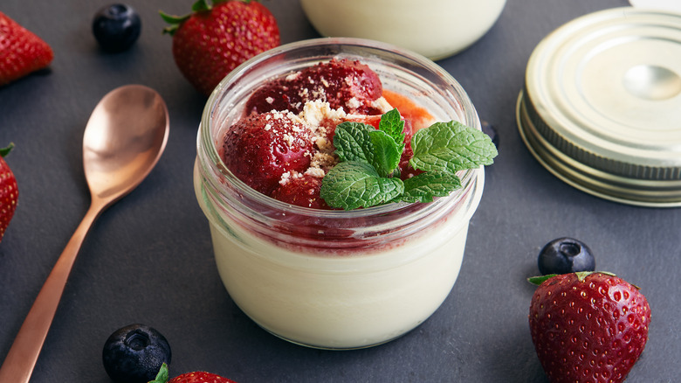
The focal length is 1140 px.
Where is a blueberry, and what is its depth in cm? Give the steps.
Pixel: (565, 257)
Edges: (539, 258), (593, 256)
Apparent span = √((593 − 539)² + (258 − 256)²) = 54 px
True span ≈ 1.7 cm
Distance from the camera = focal length × true span / apparent span = 1140 × 1.7 / 54 = 35.9 cm
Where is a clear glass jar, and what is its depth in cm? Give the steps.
Pixel: (335, 246)
Edges: (317, 41), (348, 348)
Apparent span = √((348 − 317)² + (348 − 41)²) = 309 px
True span ≈ 8.4 cm
Distance from the camera = focal length × true span / apparent span = 1140 × 8.4 / 309 = 31.0 cm
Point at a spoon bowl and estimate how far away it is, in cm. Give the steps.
Pixel: (123, 140)
Edges: (99, 197), (146, 87)
Apparent span = √((146 − 99)² + (197 − 87)²) = 120 px
True span ≈ 4.1 cm
Distance from the camera = focal length × true span / apparent span = 1140 × 4.1 / 120 = 39.0 cm
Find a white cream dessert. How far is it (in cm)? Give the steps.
Pixel: (314, 237)
Edges: (225, 93), (411, 329)
Apparent span = √((411 − 225)² + (329 − 93)²) = 300 px
True span ≈ 8.1 cm
Distance from the camera = focal length × true span / apparent span = 1140 × 8.1 / 300 = 30.8 cm
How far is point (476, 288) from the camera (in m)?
0.352
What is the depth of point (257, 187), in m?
0.304
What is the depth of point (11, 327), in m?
0.338
